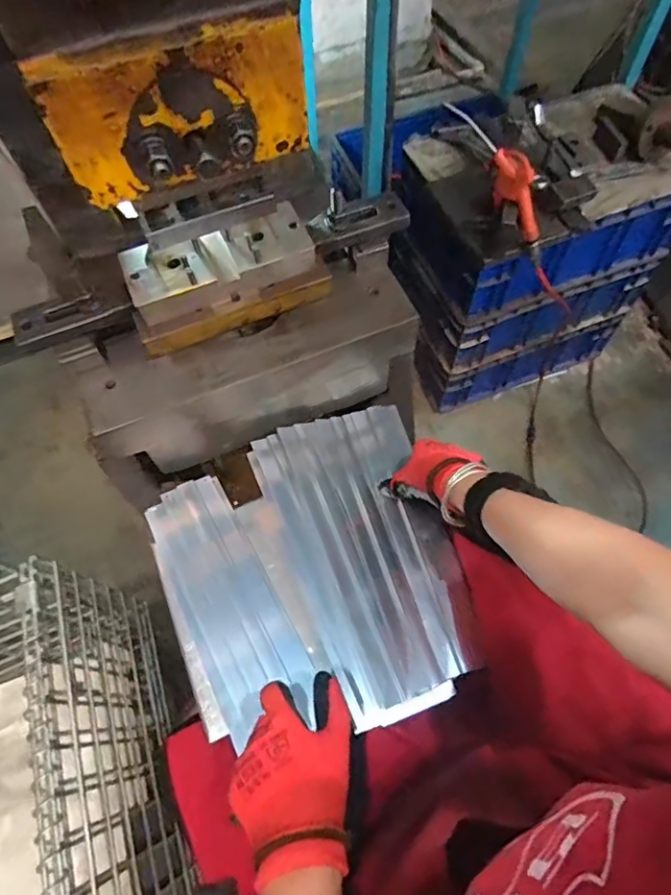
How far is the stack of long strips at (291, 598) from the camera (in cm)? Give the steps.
Opposite edges: (278, 429), (364, 731)
Real span ≈ 34.4 cm
Span in the image = sqrt((364 - 278)^2 + (731 - 429)^2) = 314 px
Focal length ≈ 540 px
Depth = focal length * real span / span in the image = 540 * 34.4 / 314 = 59.2 cm
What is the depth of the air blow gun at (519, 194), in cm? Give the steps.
Opposite edges: (517, 150), (524, 241)
Real span ≈ 13.3 cm
Span in the image = sqrt((524 - 517)^2 + (241 - 150)^2) = 91 px
Depth = focal length * real span / span in the image = 540 * 13.3 / 91 = 78.9 cm
